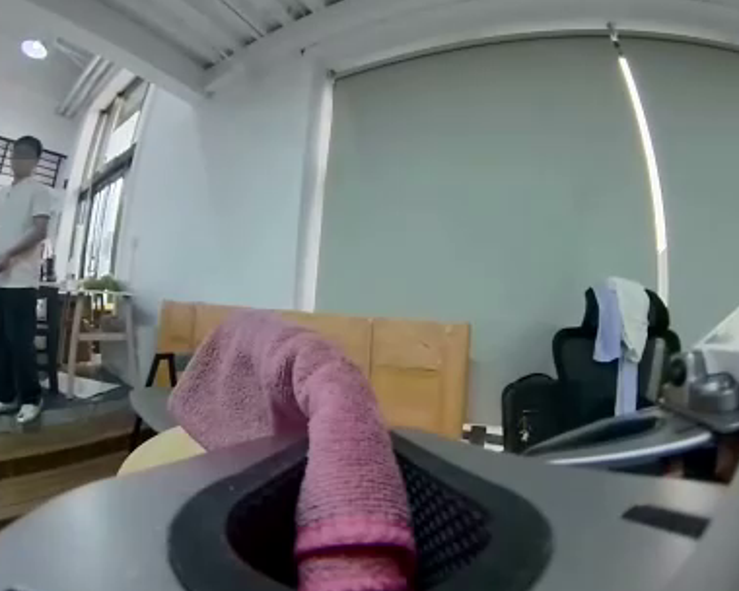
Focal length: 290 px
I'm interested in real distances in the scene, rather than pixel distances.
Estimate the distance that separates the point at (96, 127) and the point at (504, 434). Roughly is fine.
7.8 m.
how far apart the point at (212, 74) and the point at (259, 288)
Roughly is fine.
1.9 m.
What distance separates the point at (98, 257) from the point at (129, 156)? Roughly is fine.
1.7 m.
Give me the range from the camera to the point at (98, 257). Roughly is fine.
3.5 m.
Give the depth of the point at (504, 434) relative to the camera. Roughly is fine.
1.2 m.
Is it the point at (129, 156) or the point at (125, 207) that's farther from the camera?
The point at (129, 156).
